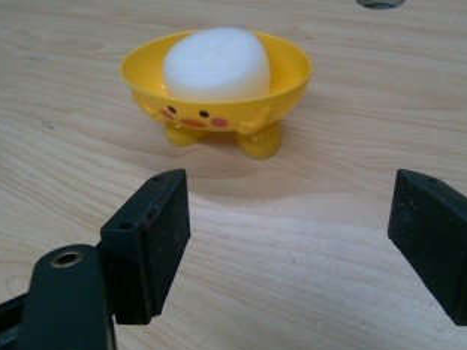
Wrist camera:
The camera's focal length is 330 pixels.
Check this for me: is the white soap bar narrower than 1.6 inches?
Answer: No
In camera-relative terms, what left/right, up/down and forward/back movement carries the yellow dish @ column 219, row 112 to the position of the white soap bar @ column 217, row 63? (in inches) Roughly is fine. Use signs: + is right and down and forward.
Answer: (0, -1, 0)
